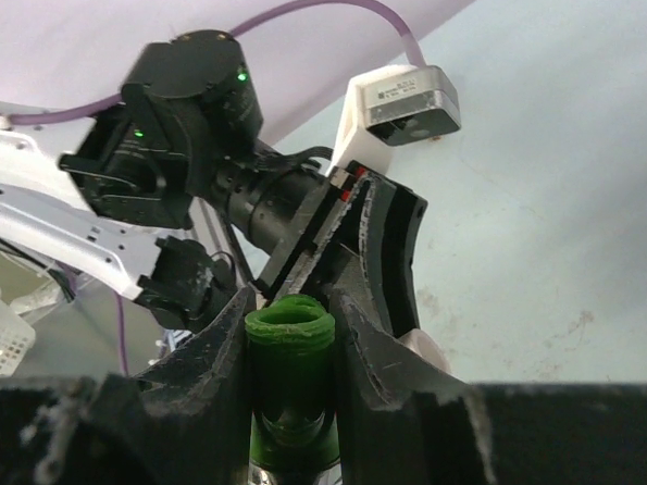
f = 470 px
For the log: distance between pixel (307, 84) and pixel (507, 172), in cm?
They're about 38 cm apart.

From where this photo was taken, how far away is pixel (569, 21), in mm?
638 mm or so.

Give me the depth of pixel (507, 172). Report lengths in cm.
About 55 cm.

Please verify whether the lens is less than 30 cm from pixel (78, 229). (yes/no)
No.

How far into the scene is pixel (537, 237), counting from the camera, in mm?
Its depth is about 487 mm.

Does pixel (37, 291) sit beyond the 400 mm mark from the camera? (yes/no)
Yes.

